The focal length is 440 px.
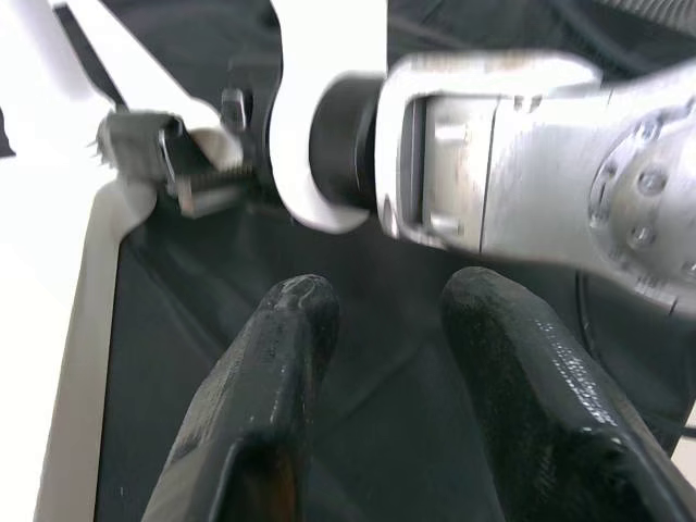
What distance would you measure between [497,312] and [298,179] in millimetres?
81

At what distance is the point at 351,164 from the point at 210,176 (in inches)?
1.89

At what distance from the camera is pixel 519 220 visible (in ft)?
0.361

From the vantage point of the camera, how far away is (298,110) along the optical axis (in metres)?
0.130

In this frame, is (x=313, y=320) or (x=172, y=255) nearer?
(x=313, y=320)

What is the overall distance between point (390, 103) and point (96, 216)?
147mm

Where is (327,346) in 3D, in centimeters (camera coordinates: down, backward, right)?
(1.9, -8.9, -0.5)

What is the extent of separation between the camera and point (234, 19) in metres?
0.377

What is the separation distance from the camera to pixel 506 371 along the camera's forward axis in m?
0.067

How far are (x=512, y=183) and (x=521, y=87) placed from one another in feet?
0.074

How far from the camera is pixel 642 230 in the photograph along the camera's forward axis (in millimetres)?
95

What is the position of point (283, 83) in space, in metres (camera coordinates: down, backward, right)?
(-0.050, -0.127, -0.020)

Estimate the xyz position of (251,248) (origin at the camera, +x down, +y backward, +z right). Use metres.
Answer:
(-0.003, -0.214, -0.049)

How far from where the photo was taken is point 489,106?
0.107m

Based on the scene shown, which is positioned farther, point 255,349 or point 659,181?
point 659,181

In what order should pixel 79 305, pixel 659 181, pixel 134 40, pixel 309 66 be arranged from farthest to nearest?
pixel 134 40
pixel 79 305
pixel 309 66
pixel 659 181

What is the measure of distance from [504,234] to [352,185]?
44mm

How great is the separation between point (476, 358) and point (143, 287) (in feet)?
0.584

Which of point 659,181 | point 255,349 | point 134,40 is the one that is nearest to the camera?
point 255,349

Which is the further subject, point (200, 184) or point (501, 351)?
point (200, 184)

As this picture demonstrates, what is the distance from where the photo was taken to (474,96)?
0.355 feet

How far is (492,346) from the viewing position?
0.072 metres

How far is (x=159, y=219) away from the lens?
0.232 m
